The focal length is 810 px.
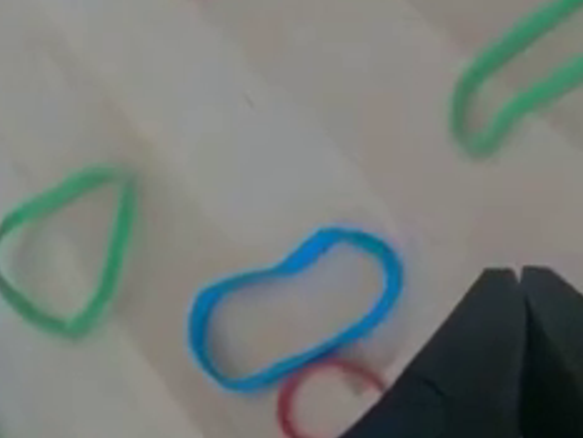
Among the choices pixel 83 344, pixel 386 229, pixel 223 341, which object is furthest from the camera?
pixel 83 344

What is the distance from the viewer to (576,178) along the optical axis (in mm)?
209

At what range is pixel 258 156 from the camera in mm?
265

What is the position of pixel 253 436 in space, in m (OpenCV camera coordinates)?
(-0.010, 0.064, 0.249)

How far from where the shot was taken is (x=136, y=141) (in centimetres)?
29.3

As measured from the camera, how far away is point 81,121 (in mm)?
308

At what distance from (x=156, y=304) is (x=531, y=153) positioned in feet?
0.432

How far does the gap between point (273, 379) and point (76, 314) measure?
82 mm

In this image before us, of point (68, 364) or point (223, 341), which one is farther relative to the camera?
point (68, 364)

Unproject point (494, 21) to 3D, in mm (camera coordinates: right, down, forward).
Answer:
(60, -58, 230)

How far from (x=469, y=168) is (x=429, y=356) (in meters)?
0.157

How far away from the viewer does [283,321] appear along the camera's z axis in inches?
9.87

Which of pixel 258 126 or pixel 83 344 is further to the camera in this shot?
pixel 83 344

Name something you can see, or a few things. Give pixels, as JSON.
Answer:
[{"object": "blue band", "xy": [299, 296]}]

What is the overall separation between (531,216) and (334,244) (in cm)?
6.1

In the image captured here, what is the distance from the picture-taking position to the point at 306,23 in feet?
0.868

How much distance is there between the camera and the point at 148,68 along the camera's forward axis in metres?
0.296

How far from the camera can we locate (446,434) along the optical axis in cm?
6.2
